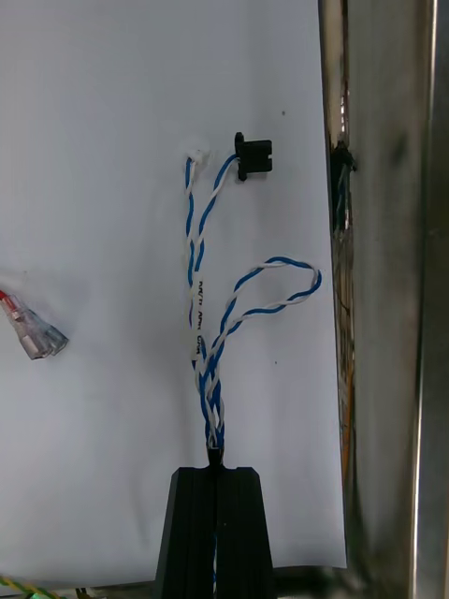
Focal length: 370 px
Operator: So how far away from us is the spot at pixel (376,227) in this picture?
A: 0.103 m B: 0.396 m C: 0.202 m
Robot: A: 0.103 m
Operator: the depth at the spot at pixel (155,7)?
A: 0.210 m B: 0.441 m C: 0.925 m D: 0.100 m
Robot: D: 0.100 m
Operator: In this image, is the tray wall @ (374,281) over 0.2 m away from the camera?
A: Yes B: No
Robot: B: No
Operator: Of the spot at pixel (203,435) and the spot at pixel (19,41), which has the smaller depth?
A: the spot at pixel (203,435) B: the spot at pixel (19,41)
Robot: B: the spot at pixel (19,41)
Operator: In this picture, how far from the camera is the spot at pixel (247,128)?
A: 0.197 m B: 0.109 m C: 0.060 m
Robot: B: 0.109 m
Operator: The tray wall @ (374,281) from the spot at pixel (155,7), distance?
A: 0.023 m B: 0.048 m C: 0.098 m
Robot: C: 0.098 m
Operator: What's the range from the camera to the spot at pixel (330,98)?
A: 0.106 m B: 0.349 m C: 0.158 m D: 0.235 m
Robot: A: 0.106 m
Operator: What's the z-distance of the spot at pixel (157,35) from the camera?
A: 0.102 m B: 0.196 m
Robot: A: 0.102 m
